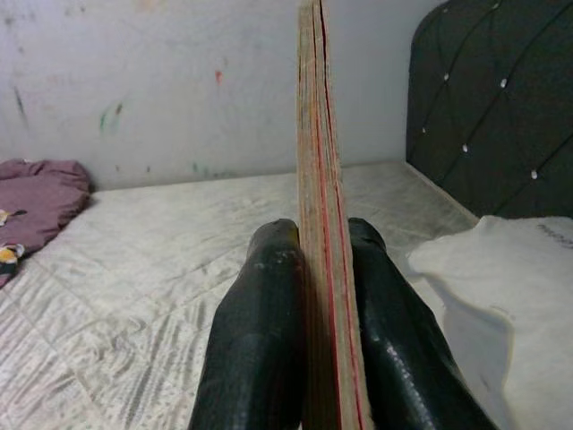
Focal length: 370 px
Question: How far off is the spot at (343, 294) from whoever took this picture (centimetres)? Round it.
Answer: It's 7 cm away.

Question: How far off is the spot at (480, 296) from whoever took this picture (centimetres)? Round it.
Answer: It's 53 cm away.

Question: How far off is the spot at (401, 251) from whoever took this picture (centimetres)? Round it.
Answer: It's 88 cm away.

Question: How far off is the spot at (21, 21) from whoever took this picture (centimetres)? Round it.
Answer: It's 122 cm away.

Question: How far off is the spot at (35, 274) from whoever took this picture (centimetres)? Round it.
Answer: It's 93 cm away.

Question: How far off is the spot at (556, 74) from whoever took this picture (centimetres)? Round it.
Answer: It's 69 cm away.

